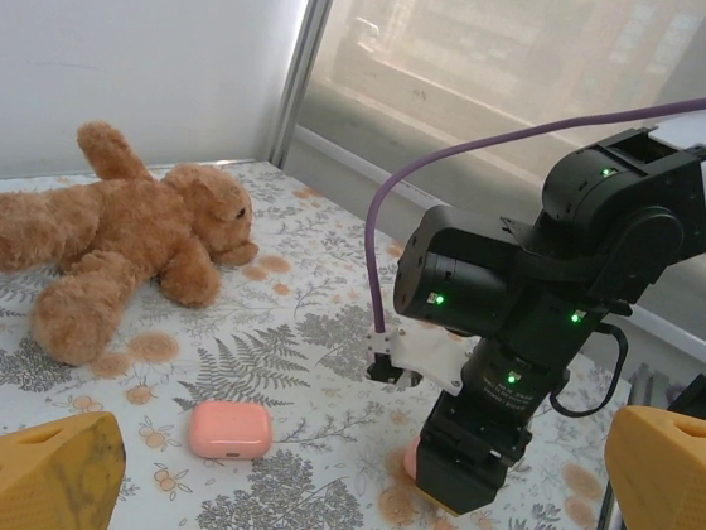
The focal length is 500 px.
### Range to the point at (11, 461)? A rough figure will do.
About 7 cm.

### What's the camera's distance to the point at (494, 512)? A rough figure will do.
About 40 cm.

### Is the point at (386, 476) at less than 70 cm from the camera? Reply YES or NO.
YES.

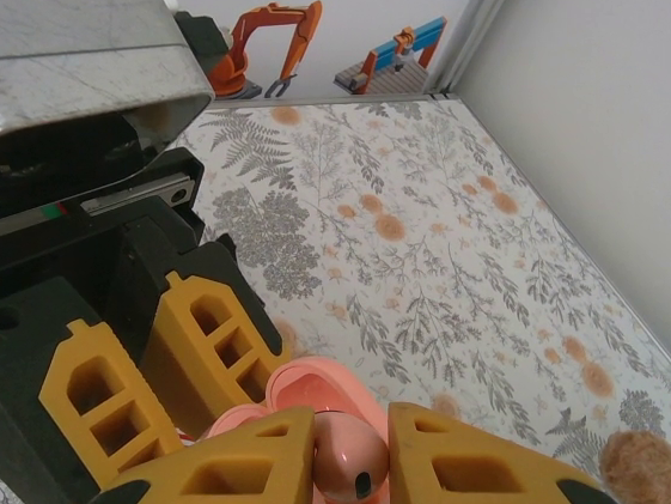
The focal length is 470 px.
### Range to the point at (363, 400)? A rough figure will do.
About 11 cm.

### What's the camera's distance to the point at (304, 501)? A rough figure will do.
About 7 cm.

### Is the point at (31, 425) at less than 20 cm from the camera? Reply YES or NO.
YES.

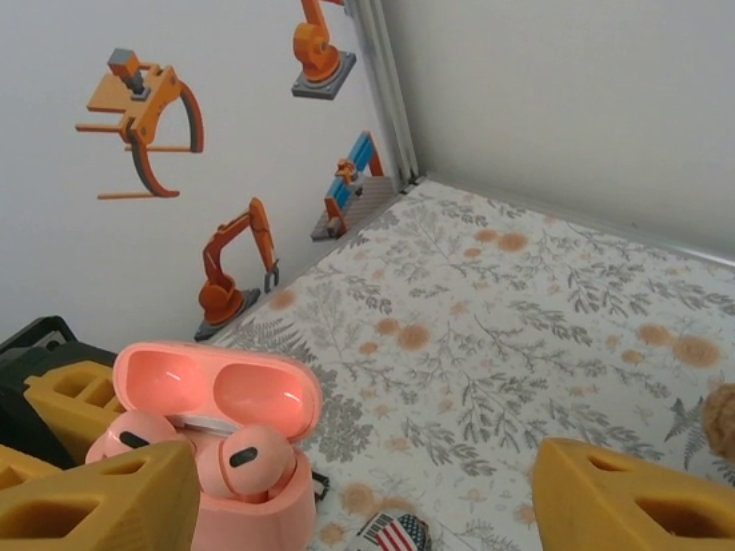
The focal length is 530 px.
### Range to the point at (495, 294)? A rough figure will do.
About 65 cm.

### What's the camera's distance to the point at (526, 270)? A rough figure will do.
About 67 cm.

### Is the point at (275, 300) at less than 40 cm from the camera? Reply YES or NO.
NO.

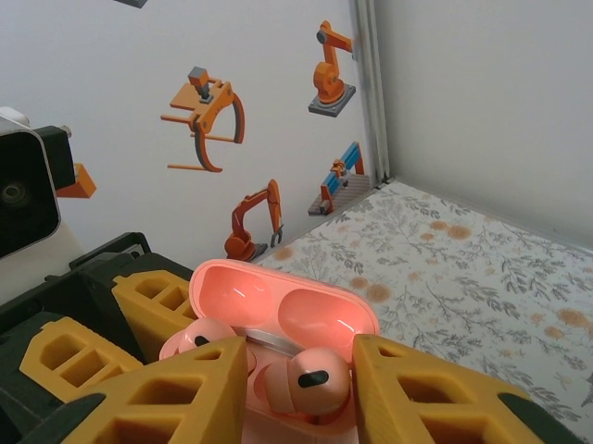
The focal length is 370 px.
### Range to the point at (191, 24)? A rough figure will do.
About 58 cm.

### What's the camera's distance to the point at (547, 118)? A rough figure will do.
About 58 cm.

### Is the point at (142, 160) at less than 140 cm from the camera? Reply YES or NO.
YES.

